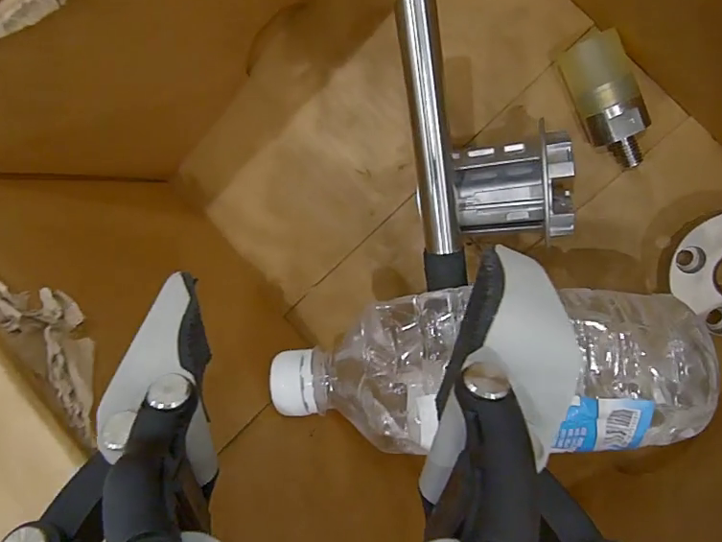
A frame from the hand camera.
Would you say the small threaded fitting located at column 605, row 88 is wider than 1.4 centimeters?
yes
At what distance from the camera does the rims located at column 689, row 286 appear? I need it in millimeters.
197 millimeters
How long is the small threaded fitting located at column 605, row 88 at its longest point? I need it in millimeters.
64 millimeters
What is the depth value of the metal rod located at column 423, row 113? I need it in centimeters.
19.2 centimeters
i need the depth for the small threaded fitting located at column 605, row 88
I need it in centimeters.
19.8 centimeters
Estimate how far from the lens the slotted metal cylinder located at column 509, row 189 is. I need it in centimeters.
19.8 centimeters
